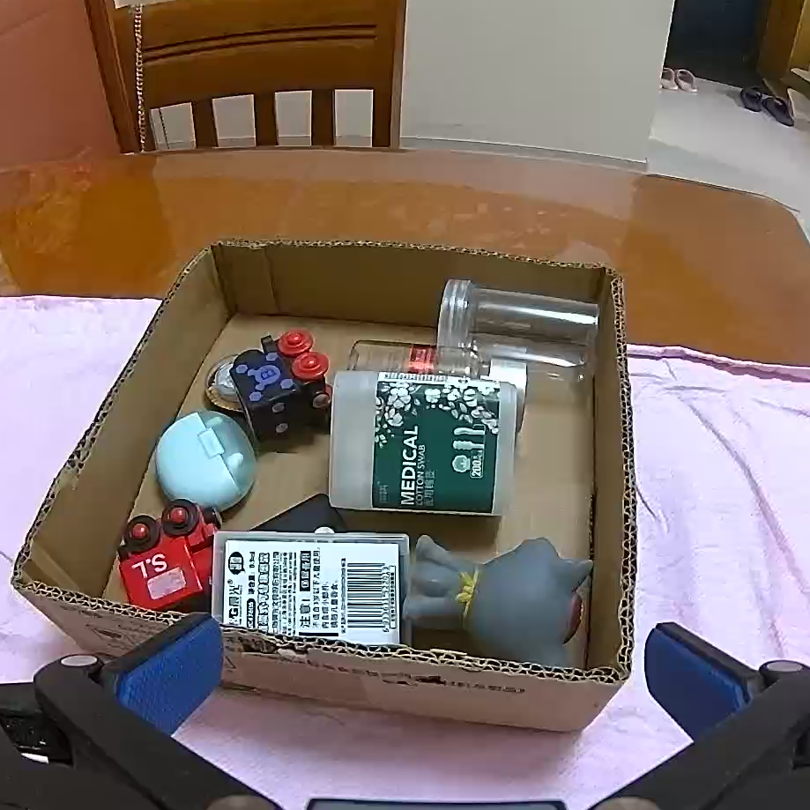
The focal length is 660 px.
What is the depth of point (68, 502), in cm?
26.8
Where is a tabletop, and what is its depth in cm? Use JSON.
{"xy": [369, 192], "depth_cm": 54.1}
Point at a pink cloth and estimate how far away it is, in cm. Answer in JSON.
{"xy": [766, 502], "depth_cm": 34.7}
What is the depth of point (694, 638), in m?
0.120
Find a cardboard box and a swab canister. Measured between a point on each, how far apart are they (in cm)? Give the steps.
Cardboard box: at (362, 660), depth ≈ 22.3 cm
Swab canister: at (422, 445), depth ≈ 29.1 cm
Gap across the image ≈ 8.0 cm
Depth gap = 29.1 - 22.3 = 6.8 cm
Straight-line distance = sqrt(gap across the image^2 + depth gap^2) = sqrt(8.0^2 + 6.8^2) = 10.5 cm
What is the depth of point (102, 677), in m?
0.090
